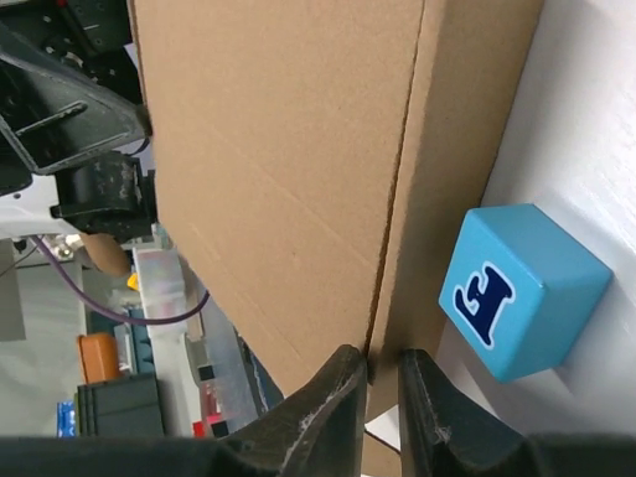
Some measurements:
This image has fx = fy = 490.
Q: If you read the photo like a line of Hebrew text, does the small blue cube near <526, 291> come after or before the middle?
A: before
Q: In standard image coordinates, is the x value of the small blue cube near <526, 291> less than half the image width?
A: no
